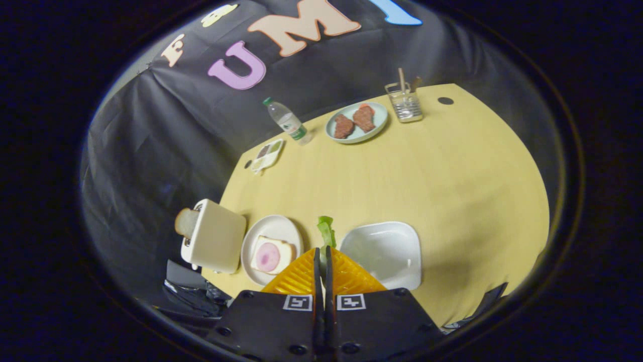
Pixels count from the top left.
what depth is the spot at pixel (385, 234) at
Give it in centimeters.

28.2 centimeters or so.

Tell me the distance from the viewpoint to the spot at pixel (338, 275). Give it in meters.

Looks like 0.098 meters.

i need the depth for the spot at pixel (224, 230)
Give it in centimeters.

That's 40.4 centimeters.

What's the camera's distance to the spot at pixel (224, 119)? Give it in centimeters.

It's 77.3 centimeters away.

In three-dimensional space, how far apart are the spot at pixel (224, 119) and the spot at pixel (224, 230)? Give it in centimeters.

Looks like 78.2 centimeters.

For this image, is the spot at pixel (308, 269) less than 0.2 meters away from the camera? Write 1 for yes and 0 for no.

1

